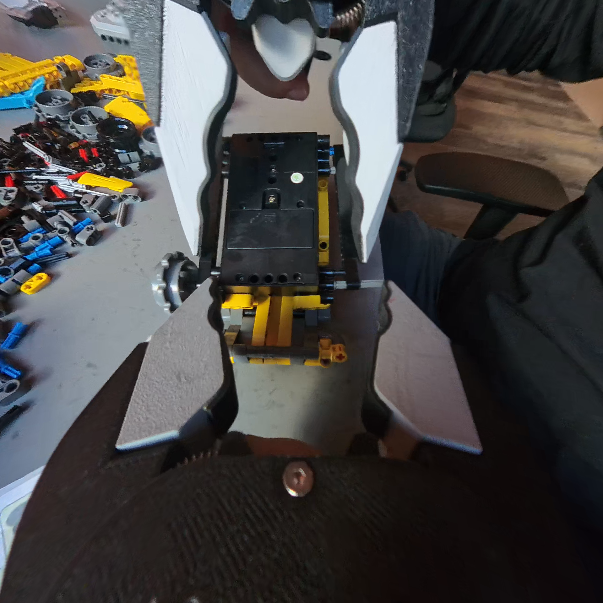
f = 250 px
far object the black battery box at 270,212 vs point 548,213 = Point 548,213.
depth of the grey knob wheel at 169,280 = 140 mm.
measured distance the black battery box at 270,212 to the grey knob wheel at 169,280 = 69 mm.
